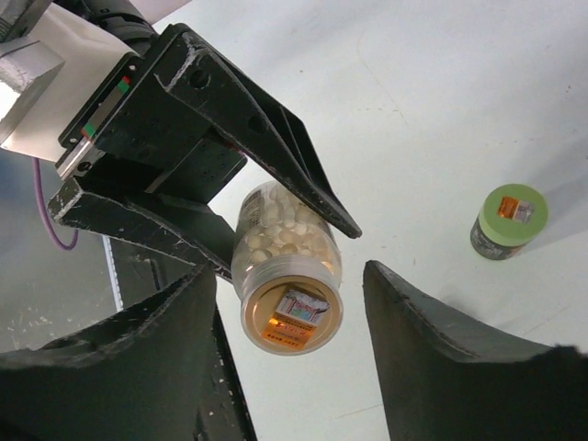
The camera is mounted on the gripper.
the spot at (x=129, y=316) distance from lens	92 millimetres
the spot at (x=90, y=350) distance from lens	66 millimetres
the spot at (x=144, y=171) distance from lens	192 millimetres
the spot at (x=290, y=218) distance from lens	179 millimetres
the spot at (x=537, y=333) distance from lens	392 millimetres
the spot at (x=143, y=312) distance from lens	93 millimetres
